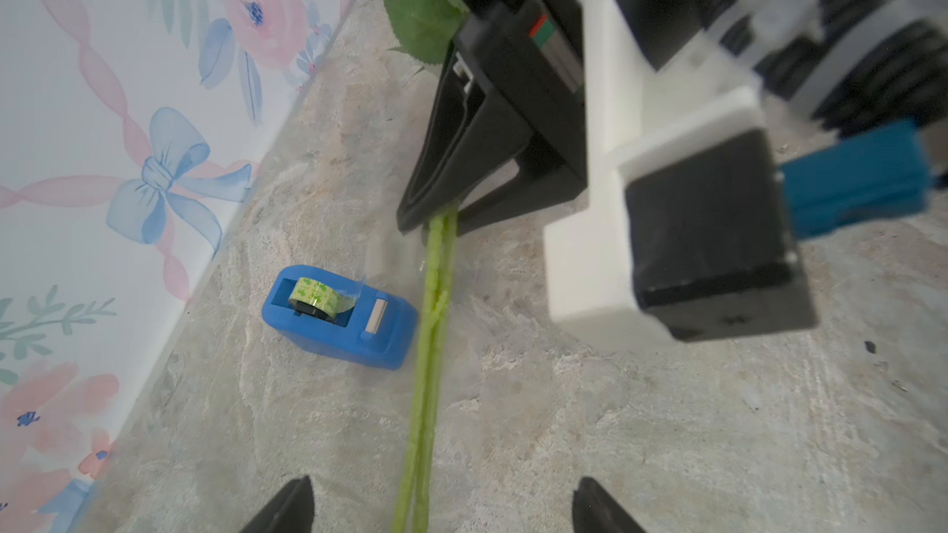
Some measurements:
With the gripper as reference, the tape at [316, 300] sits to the left.
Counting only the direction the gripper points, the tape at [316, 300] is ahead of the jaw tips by 16.9cm.
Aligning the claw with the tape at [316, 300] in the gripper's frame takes 9.5cm left and 3.4cm down.
